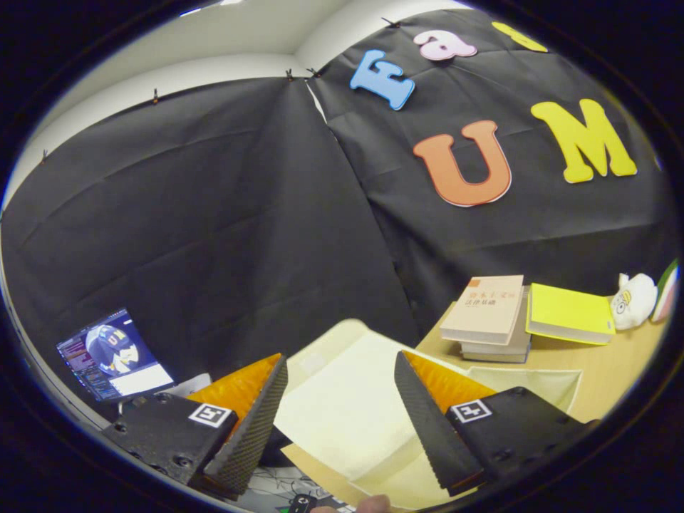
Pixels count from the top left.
Point [429, 273] — depth?
Options: 89.3 cm | 49.1 cm

89.3 cm

So how much further back is point [369, 297] than point [250, 400], then?
Options: 370.0 cm | 79.9 cm | 171.9 cm | 37.1 cm

79.9 cm

quick check: point [175, 230] or point [403, 202] closer to cam?
Options: point [403, 202] | point [175, 230]

point [175, 230]

